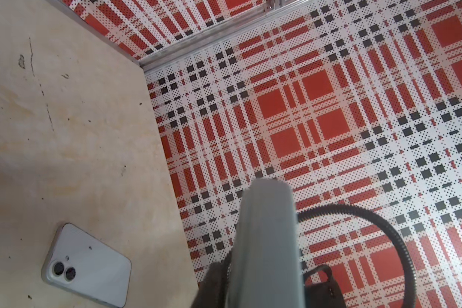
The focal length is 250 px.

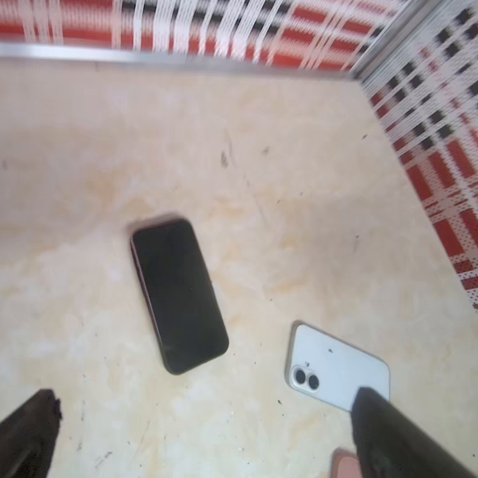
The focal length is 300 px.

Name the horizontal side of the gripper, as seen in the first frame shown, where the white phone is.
Left.
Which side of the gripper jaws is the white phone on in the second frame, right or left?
Right.
